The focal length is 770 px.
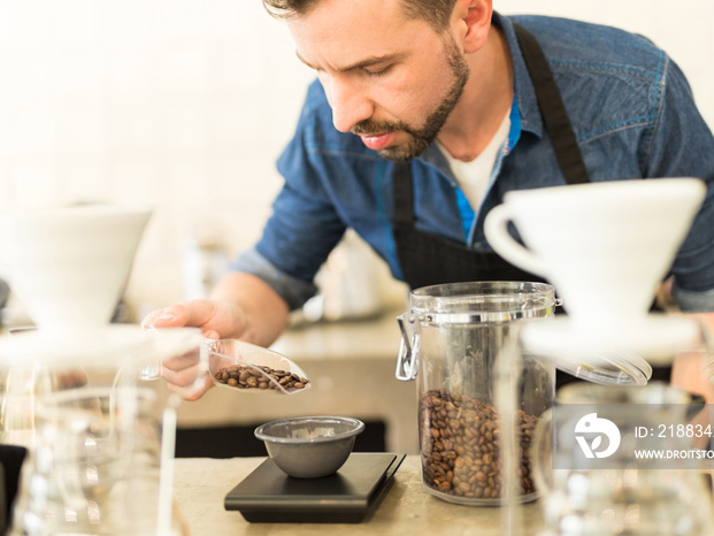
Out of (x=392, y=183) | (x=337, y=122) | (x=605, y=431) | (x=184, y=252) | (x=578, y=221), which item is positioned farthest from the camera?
(x=184, y=252)

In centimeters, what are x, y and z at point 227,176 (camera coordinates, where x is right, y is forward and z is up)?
(-47, 277, 33)

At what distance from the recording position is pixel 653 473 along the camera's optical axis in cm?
75

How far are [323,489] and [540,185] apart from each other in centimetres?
87

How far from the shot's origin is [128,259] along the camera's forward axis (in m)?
0.77

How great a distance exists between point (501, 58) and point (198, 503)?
3.58ft

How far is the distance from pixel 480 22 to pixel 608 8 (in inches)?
46.3

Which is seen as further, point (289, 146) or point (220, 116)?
point (220, 116)

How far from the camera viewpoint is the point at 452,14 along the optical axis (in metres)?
1.39

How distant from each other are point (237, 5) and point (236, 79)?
0.25m

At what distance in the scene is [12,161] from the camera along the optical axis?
2.95 m

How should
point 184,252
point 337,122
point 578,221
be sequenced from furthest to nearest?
1. point 184,252
2. point 337,122
3. point 578,221

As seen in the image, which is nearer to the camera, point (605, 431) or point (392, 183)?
point (605, 431)

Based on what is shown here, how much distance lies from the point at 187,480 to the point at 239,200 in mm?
1718

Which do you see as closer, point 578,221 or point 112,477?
point 578,221

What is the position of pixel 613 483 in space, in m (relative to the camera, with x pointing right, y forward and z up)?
(0.25, 0.74, -0.21)

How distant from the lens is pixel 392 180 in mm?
1696

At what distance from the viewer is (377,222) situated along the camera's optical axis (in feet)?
5.80

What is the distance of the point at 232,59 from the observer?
2711mm

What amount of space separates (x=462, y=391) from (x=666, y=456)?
0.28 metres

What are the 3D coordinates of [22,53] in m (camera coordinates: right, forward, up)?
(-1.25, 2.89, 0.80)

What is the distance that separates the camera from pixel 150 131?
2822mm

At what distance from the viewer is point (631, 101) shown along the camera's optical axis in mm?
1507
